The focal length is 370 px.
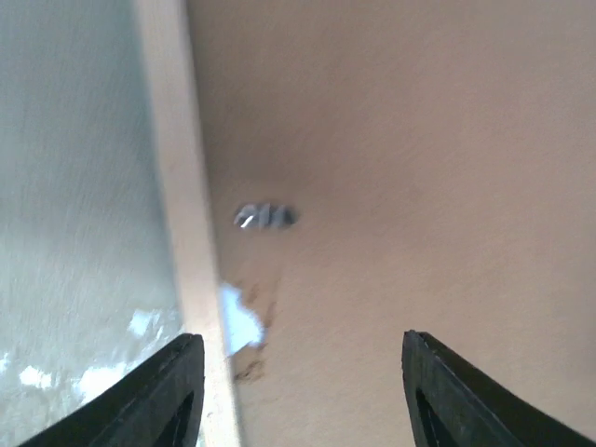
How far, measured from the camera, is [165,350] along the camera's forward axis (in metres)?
0.08

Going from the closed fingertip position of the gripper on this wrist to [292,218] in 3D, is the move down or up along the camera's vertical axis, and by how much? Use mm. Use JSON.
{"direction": "up", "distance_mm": 36}

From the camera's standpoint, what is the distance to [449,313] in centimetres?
17.7

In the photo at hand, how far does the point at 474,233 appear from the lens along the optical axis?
17.6 cm

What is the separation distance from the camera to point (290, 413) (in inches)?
6.20

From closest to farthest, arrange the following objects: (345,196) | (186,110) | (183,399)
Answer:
(183,399)
(186,110)
(345,196)

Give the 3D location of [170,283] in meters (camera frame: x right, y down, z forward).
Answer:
(-0.050, 0.023, 0.140)

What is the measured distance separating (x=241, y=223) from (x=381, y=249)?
0.06 m

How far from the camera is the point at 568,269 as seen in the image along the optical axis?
199 mm

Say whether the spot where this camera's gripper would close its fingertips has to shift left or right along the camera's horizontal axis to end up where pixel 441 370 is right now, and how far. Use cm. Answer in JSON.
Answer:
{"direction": "right", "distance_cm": 2.6}

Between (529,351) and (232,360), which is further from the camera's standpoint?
(529,351)

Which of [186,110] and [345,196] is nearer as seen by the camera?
[186,110]

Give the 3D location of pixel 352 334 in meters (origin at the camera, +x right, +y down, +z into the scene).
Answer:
(0.024, 0.049, 0.163)

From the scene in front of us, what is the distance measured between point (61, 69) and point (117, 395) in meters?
0.11

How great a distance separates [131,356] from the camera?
0.14 metres

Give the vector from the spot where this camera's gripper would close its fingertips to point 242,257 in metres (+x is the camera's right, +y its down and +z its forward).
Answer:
(-0.024, -0.021, 0.052)

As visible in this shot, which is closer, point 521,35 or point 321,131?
point 321,131

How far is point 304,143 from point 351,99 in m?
0.03

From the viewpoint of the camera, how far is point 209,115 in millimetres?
137

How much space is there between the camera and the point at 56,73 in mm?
120

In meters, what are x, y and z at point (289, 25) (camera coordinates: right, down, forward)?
(-0.004, -0.078, 0.142)

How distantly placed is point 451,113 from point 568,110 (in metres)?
0.07

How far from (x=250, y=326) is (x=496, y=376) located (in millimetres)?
139

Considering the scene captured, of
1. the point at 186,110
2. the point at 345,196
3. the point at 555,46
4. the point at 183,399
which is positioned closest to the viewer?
the point at 183,399

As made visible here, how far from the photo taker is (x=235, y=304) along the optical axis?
0.490 ft

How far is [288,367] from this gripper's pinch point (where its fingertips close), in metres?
0.07

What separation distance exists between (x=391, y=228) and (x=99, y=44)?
133mm
